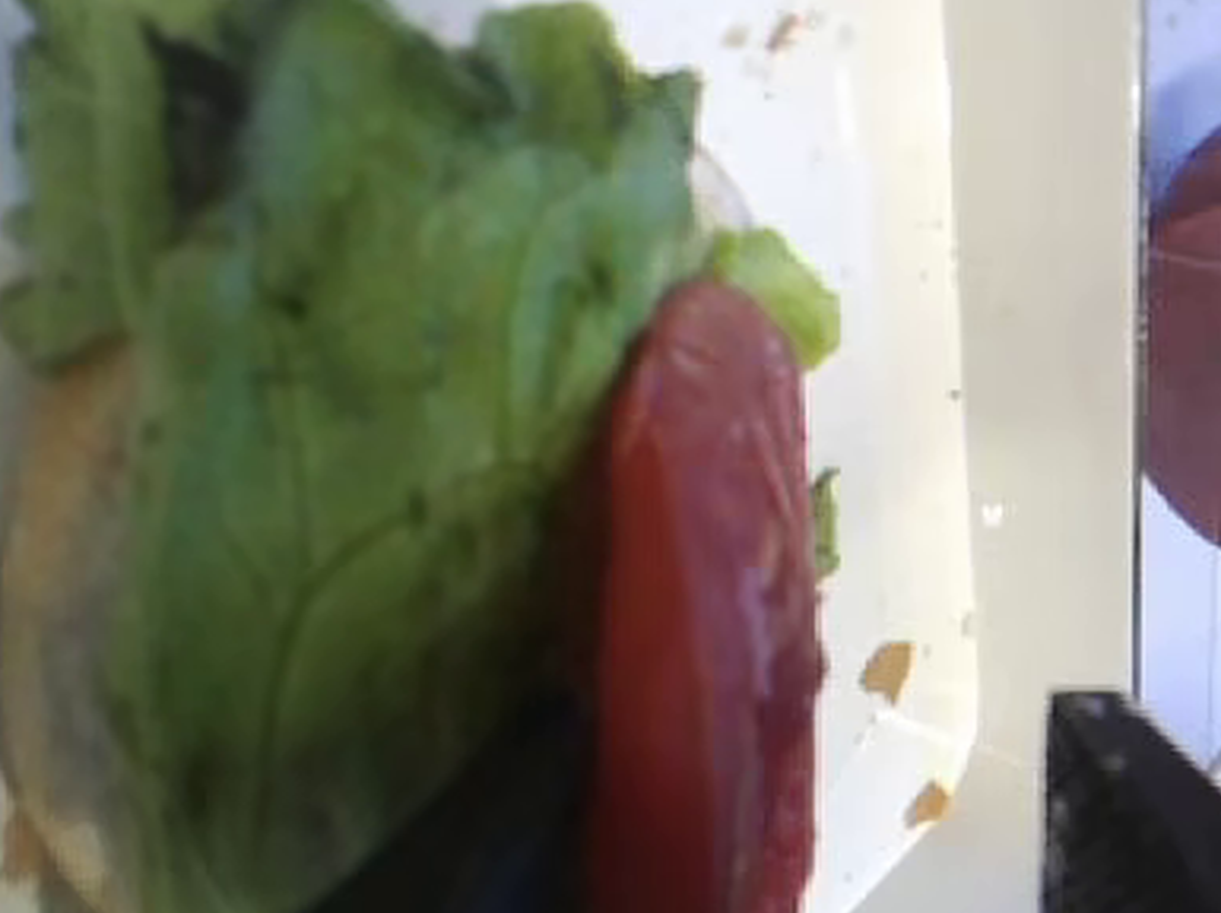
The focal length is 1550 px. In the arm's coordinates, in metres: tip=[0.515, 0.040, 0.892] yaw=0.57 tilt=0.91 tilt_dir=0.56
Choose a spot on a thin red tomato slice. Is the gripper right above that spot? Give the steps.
Thin red tomato slice: pixel (705, 645)
Spot straight below the gripper: (379, 603)
Error right in the image ≈ -0.014 m, after correcting for the viewing angle (in raw pixels, the point is right of the landing spot)
Error up in the image ≈ 0.019 m, after correcting for the viewing angle (in raw pixels, the point is below the landing spot)
Image right, in the arm's axes = (cos(yaw), sin(yaw)) = (cos(0.57), sin(0.57)) = (0.842, 0.540)
Image up, in the arm's axes = (-sin(yaw), cos(yaw)) = (-0.540, 0.842)
Move = error right × image right + error up × image up = -0.014 × (0.842, 0.540) + 0.019 × (-0.540, 0.842) = (-0.022, 0.008) m
Target = tip + move = (0.515, 0.040) + (-0.022, 0.008) = (0.493, 0.048) m
Distance to move = √((-0.022)² + 0.008²) = 0.023 m
Lined up (within 0.02 m)? 0.023 ≥ 0.02, so no
